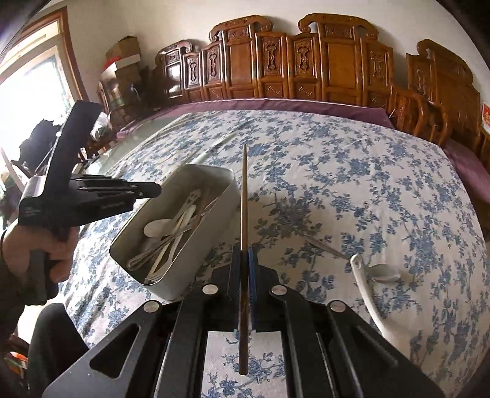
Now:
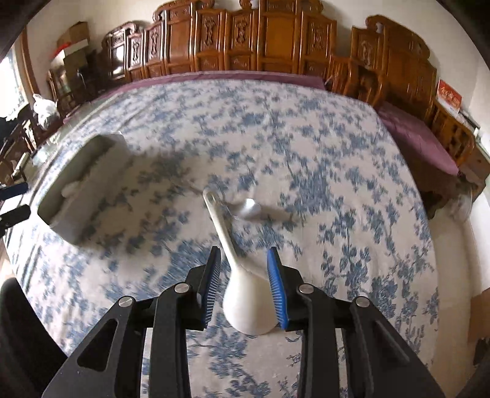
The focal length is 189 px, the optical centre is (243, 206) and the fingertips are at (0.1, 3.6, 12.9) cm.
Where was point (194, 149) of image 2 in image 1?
[316, 198]
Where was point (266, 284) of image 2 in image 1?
[407, 342]
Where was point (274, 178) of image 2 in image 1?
[397, 239]
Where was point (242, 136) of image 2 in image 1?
[358, 187]
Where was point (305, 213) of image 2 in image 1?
[422, 273]
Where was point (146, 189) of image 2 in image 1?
[273, 245]
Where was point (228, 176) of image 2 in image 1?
[361, 236]
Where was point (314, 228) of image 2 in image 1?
[428, 287]
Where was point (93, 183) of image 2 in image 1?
[203, 231]
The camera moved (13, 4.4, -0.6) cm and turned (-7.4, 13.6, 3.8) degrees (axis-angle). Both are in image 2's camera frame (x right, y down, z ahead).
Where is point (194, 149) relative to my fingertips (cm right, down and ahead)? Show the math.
Same point in image 1: (316, 198)
Lens distortion: too large to triangulate
Depth by eye ≈ 31.0 cm
Right of the camera ≈ -8.6 cm
Down from the camera ≈ -10.0 cm
From the fingertips = (right, down, depth) − fingertips = (-8.6, -10.0, 31.0) − (0.1, 3.6, 12.9) = (-8.7, -13.6, 18.1) cm
Between the fingers? no
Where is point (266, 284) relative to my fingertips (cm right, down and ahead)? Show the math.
Same point in image 1: (407, 342)
Lens distortion: too large to triangulate
Depth by eye ≈ 15.9 cm
Right of the camera ≈ 2.1 cm
Down from the camera ≈ 6.9 cm
From the fingertips = (right, down, depth) − fingertips = (2.1, 6.9, 15.9) − (0.1, 3.6, 12.9) = (2.0, 3.3, 3.0) cm
Between the fingers? no
